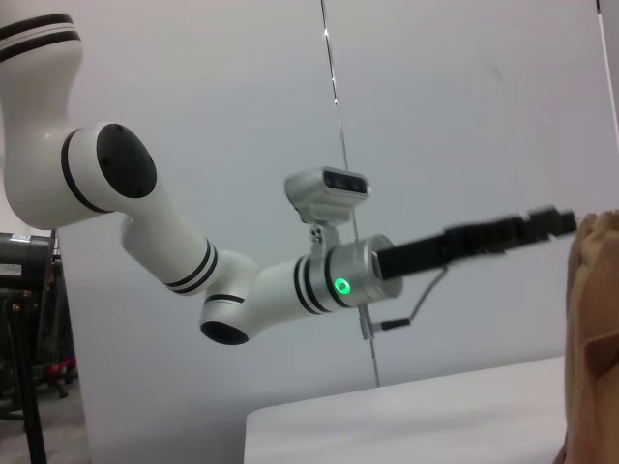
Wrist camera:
For this image, determine the depth of pixel 467,210. Use cm. Round it. -> Somewhere near 89 cm.
For this image, determine the depth of pixel 197,275. Use cm. Round it. -> Somewhere near 57 cm.
For this image, determine the depth of pixel 145,412. Use cm. Round it. -> Somewhere near 87 cm.
For this image, determine the depth of pixel 331,314. Use cm. Round it. -> Somewhere near 88 cm.
For this image, determine the depth of pixel 574,155. Use cm. Round it. -> Somewhere near 90 cm.
For this image, determine the depth of pixel 76,51. Use cm. Round it. -> Somewhere near 48 cm.
please estimate depth for pixel 108,98
Use cm. Round it. -> 86 cm, roughly.
